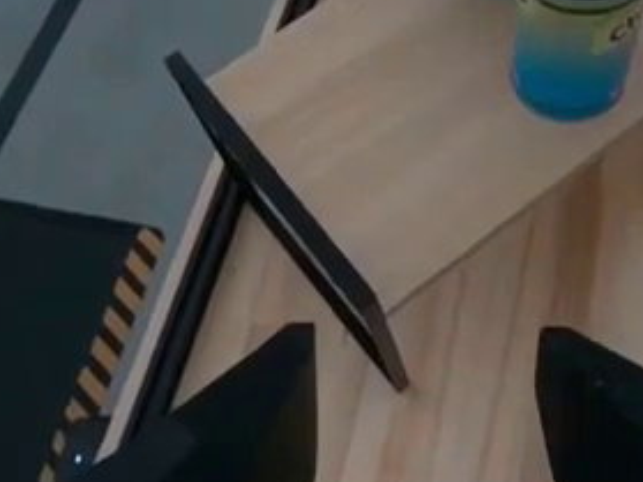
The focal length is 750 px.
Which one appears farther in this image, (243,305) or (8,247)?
(8,247)

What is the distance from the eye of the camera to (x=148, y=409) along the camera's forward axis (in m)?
0.533

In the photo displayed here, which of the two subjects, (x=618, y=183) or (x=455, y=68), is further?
(x=618, y=183)

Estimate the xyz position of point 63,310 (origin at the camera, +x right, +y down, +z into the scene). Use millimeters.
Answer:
(-508, 137, 1515)

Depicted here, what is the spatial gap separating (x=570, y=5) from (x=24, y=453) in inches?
52.90

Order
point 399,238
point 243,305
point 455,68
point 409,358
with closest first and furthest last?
point 399,238 < point 455,68 < point 409,358 < point 243,305

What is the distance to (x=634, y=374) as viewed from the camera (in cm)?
8.5

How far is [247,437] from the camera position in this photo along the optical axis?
2.80 inches

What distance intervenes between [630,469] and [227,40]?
175.0 centimetres

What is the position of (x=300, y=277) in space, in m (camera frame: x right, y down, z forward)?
(-0.014, 0.028, 0.566)

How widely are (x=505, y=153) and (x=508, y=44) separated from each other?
0.076 meters

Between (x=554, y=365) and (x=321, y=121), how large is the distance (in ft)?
1.185

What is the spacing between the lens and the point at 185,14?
5.922 feet

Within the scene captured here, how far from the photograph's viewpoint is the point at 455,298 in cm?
53.5

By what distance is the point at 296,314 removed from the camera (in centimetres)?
55.3

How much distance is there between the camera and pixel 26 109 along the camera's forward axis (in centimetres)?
178.4

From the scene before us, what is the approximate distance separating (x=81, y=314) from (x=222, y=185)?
100.2 cm

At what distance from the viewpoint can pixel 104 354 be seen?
145.6 centimetres

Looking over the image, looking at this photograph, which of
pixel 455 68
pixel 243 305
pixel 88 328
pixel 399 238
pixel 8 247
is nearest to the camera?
pixel 399 238

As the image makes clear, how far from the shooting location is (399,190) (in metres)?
0.416

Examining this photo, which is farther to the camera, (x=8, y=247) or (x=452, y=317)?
(x=8, y=247)

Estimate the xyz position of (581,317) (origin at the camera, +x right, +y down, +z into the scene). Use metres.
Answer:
(0.183, 0.053, 0.510)

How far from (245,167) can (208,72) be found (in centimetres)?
136.2
